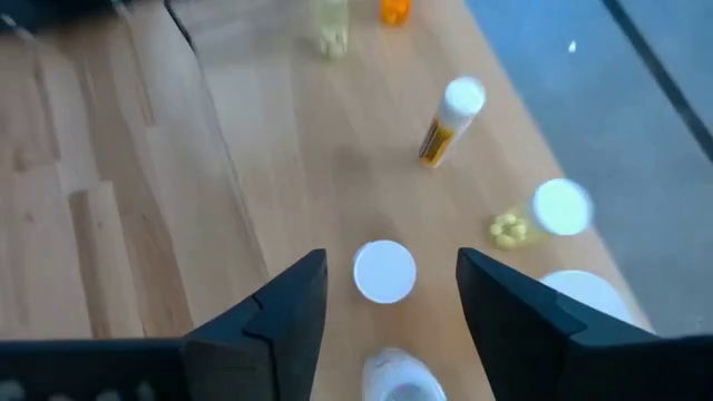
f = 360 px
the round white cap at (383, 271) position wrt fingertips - left 0.2 centimetres / down 2.4 centimetres / forward 3.6 centimetres
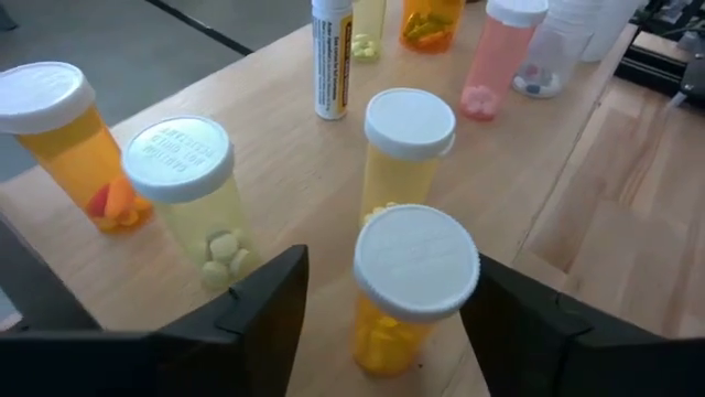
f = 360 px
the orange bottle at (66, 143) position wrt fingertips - left 10.2 centimetres / up 3.4 centimetres / forward 1.5 centimetres
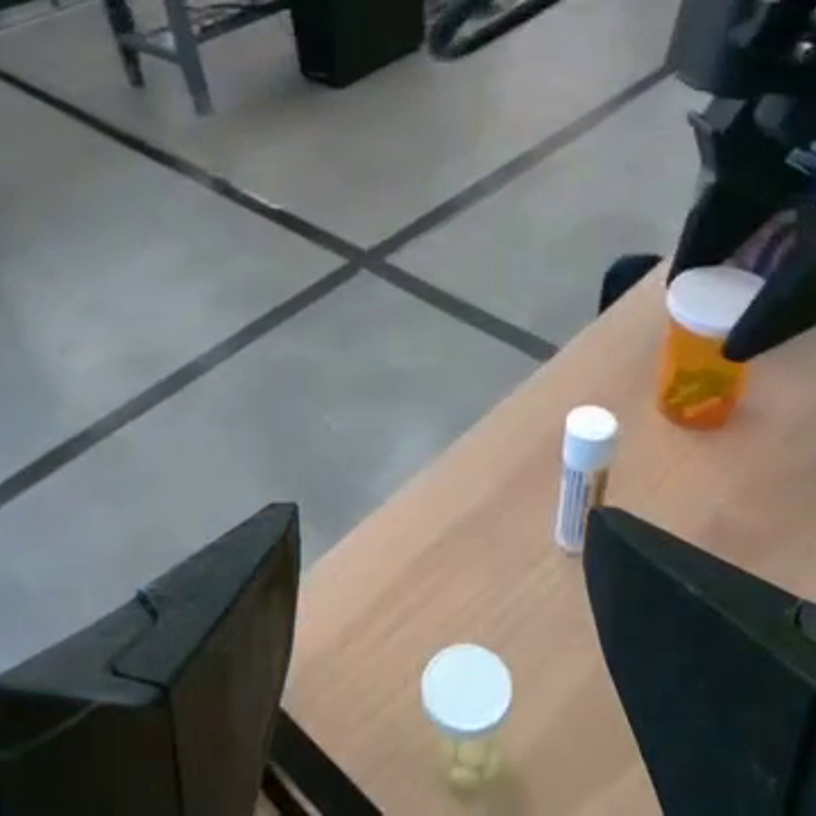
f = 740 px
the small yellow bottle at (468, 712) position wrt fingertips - right 1.2 centimetres / down 9.6 centimetres / forward 7.1 centimetres
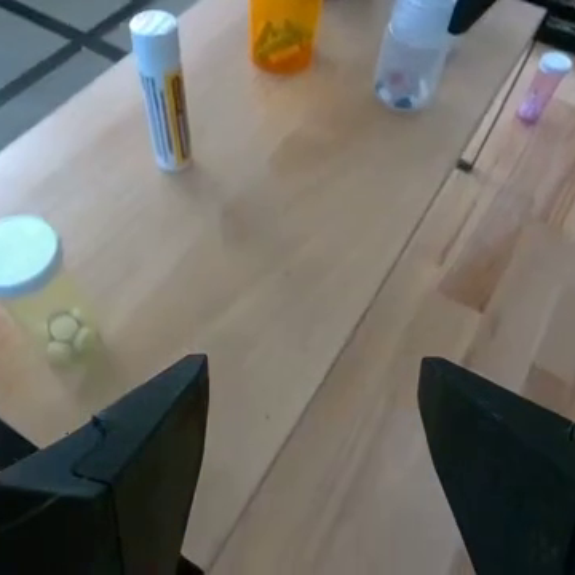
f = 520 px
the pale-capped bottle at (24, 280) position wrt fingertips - left 8.3 centimetres / up 0.8 centimetres / forward 4.4 centimetres
